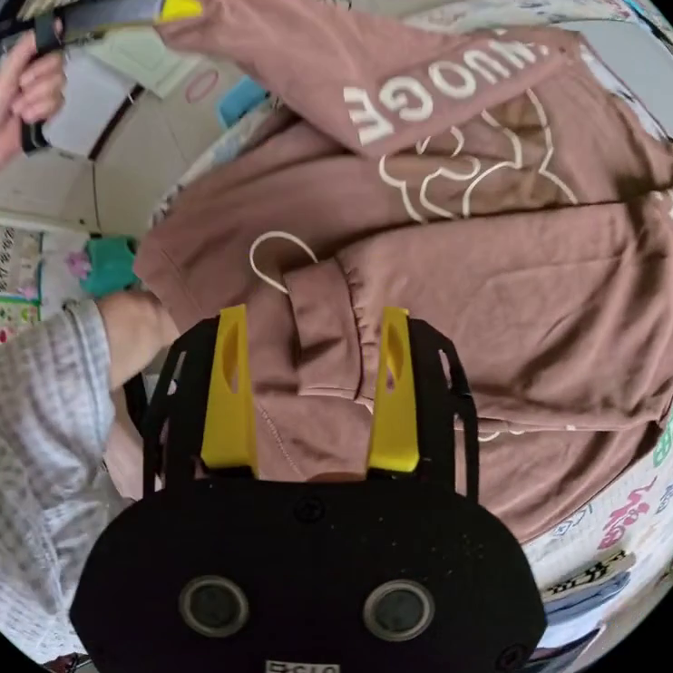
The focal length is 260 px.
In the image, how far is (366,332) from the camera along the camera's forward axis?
0.811 feet

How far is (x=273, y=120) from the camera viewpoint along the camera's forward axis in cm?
25.1

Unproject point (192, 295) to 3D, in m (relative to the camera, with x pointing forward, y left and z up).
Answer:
(0.309, 0.192, 0.053)

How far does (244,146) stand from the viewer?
263mm

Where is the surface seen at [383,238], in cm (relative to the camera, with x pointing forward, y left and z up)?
(23.2, -4.5, 9.2)

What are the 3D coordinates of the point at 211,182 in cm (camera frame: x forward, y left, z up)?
(26.6, 15.7, 19.3)

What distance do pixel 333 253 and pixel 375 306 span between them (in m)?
0.071

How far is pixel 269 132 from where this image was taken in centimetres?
25.5

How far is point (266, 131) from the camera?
25.6cm

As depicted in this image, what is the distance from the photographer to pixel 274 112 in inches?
9.73

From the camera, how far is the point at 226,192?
26.2 centimetres

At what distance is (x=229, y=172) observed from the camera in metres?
0.259

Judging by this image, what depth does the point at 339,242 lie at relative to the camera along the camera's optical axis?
251 mm
